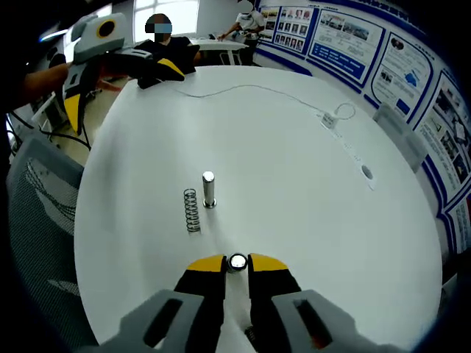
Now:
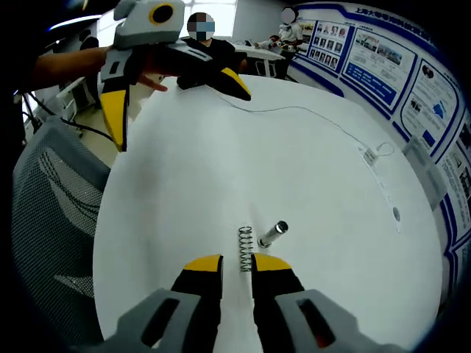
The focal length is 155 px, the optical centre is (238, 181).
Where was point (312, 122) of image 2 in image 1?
[265, 97]
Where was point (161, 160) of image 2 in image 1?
[124, 150]
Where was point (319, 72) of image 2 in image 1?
[285, 56]
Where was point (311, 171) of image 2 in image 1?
[259, 137]
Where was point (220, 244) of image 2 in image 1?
[171, 207]
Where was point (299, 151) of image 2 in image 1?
[247, 122]
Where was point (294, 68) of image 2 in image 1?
[259, 54]
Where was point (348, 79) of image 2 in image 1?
[315, 59]
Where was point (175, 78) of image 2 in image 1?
[136, 80]
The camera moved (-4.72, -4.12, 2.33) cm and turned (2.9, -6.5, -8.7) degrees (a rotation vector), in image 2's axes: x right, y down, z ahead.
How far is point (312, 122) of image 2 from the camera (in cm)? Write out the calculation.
In image 1: (265, 97)
Lens distortion: too large to triangulate
Estimated depth ≈ 36.8 cm
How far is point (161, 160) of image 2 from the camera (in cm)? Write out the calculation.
In image 1: (124, 150)
Lens distortion: too large to triangulate
Estimated depth ≈ 22.8 cm
